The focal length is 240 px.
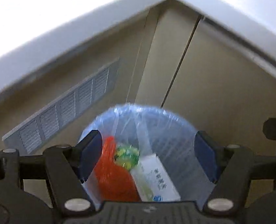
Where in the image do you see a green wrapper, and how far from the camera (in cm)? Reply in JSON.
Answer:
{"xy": [127, 154], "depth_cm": 50.4}

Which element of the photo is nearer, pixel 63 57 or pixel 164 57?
pixel 63 57

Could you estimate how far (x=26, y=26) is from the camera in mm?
197

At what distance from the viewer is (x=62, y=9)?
0.727ft

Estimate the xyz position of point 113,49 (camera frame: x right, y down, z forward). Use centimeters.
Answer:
(-3.9, -9.5, 36.2)

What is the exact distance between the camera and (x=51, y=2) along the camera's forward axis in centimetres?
22.7

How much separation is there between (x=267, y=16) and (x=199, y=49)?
5.47 inches

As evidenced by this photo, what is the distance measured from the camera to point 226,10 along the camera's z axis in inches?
12.35

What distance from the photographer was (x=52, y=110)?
330 millimetres

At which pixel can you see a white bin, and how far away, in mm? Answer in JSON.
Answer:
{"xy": [142, 111], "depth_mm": 474}

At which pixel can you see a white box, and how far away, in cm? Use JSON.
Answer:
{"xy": [159, 182], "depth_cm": 48.9}

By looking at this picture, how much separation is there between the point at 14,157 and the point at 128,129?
1.334 feet

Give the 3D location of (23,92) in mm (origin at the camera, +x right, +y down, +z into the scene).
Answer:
(-130, -19, 254)

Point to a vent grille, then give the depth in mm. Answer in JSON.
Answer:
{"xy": [64, 110], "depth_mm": 358}

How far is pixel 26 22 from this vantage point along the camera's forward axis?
0.657ft

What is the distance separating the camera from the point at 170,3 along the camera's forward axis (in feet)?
1.282

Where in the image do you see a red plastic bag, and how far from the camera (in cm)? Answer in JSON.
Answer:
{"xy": [113, 180], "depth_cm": 46.5}

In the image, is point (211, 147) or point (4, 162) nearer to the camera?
point (4, 162)

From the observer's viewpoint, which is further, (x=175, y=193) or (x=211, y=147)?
(x=175, y=193)

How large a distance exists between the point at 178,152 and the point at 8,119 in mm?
353

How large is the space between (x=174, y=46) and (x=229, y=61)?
111 mm

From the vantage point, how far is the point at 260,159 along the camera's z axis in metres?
0.091
